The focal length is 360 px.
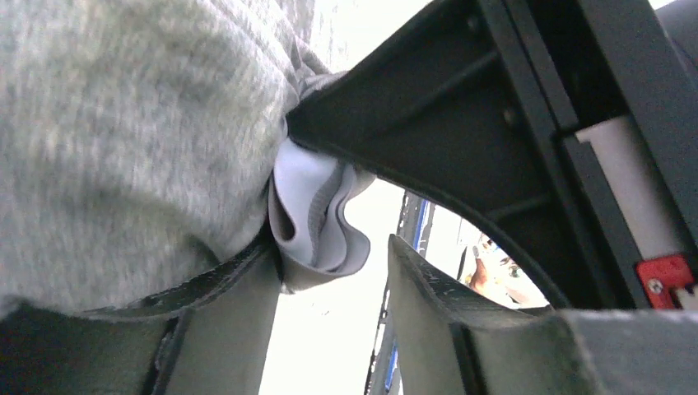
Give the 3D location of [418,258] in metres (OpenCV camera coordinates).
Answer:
(0.022, 0.019, 0.112)

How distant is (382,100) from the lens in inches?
4.34

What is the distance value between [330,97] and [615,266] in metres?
0.09

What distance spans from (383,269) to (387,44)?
22.5cm

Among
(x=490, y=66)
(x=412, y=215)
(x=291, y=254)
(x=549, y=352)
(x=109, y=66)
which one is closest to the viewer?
(x=549, y=352)

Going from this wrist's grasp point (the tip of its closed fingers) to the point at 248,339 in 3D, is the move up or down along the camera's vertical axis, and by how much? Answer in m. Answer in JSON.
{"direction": "down", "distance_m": 0.021}

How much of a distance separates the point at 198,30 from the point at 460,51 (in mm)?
69

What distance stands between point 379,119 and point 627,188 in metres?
0.07

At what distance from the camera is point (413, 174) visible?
10.6 centimetres

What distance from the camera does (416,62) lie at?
0.347 feet

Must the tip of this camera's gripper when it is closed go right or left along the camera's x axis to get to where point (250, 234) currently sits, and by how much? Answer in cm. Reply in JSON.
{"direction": "left", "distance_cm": 2.5}

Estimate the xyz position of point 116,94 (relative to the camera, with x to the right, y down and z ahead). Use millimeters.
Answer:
(-43, -20, 66)

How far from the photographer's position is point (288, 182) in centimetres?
11.3

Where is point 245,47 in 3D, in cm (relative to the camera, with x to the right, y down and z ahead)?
(-2.4, -3.6, 8.3)

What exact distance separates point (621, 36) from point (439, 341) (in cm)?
7.0

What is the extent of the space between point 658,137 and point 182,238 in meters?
0.11

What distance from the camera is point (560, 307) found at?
0.269 feet

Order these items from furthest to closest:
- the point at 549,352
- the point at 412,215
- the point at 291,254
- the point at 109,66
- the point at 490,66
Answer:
1. the point at 412,215
2. the point at 291,254
3. the point at 490,66
4. the point at 109,66
5. the point at 549,352

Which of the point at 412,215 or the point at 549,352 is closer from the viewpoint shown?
the point at 549,352

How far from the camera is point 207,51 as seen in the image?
0.08 m

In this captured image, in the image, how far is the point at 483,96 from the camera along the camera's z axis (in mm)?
97

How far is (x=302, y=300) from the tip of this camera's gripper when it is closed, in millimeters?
54

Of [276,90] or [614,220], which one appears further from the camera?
[276,90]

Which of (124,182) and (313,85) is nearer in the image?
(124,182)

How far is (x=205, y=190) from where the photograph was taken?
8.9 cm

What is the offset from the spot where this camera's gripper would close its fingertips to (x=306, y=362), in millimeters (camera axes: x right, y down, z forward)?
(-18, 76, 55)

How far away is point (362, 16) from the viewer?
0.19 meters
